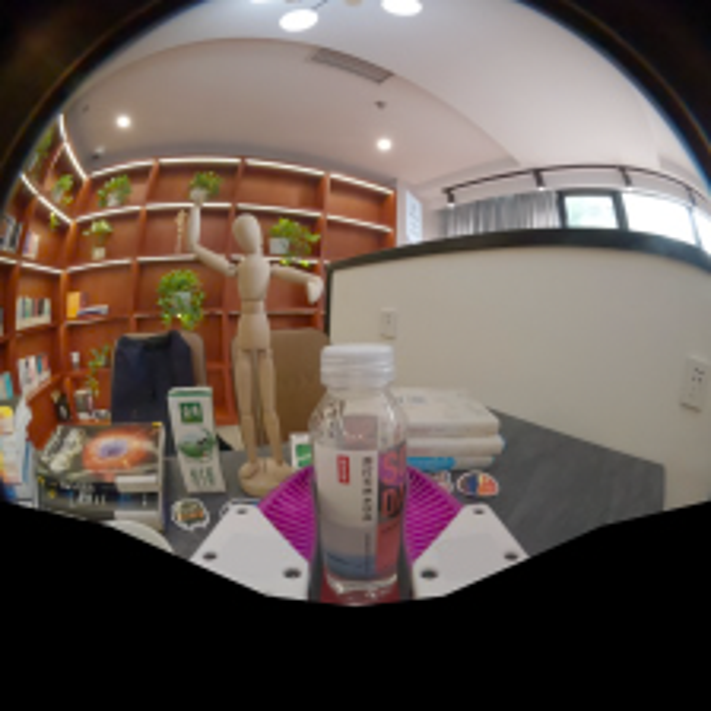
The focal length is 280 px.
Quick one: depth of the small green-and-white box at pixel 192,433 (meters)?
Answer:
~0.258 meters
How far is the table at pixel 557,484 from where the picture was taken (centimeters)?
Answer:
~28.3 centimeters
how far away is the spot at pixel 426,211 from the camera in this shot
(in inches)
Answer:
~103.5 inches
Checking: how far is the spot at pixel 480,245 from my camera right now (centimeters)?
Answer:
~59.2 centimeters
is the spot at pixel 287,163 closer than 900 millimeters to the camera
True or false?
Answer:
False
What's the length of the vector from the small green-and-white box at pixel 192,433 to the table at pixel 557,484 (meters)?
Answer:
~0.480 meters
